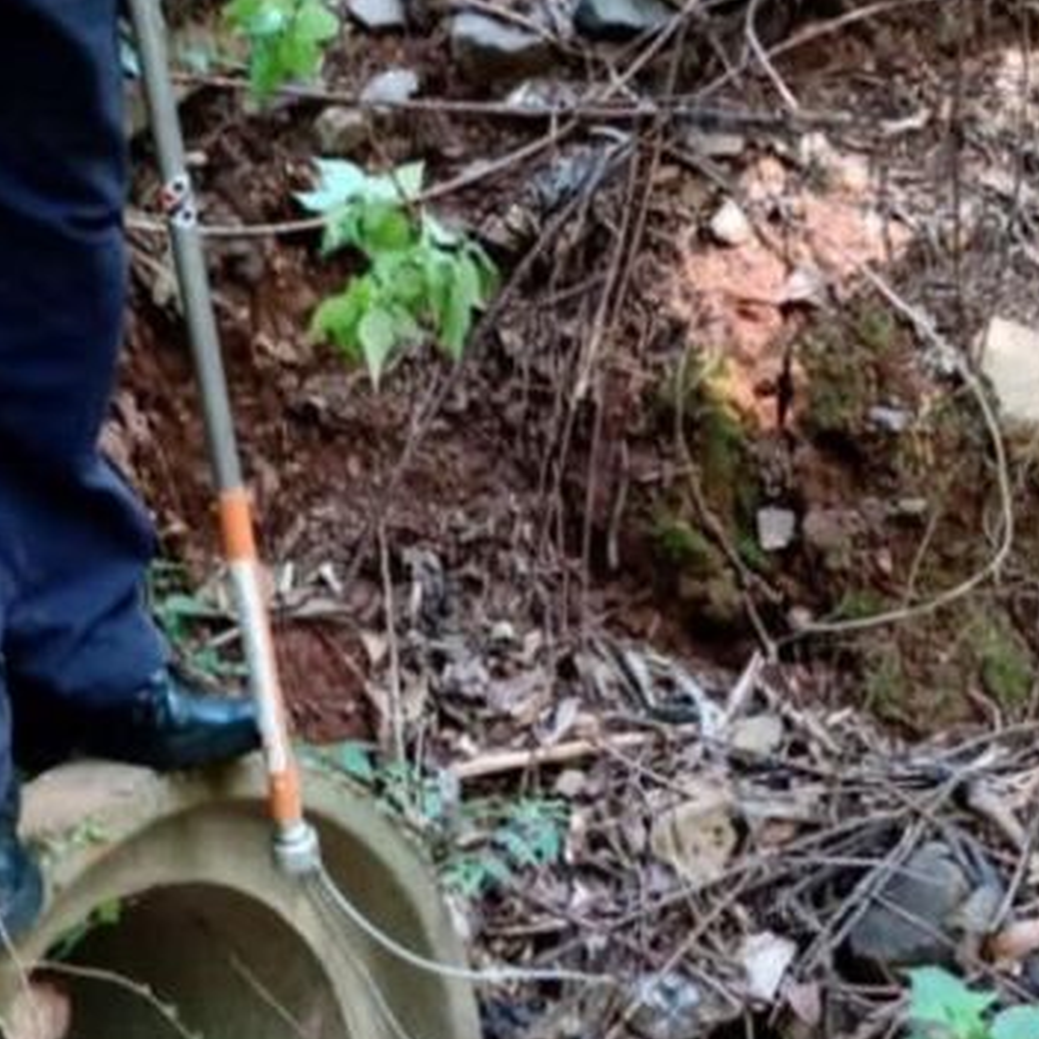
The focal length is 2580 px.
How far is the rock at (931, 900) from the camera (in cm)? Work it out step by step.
Edges: (852, 915), (999, 915)
Real size ≈ 21.7 cm
Size in the image = 999 - 852 = 147 px
Distance = focal length · real size / size in the image = 2580 · 21.7 / 147 = 380.9 cm
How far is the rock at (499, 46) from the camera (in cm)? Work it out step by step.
Edges: (446, 43), (553, 43)
Real size ≈ 18.5 cm
Size in the image = 553 - 446 = 107 px
Distance = focal length · real size / size in the image = 2580 · 18.5 / 107 = 446.1 cm
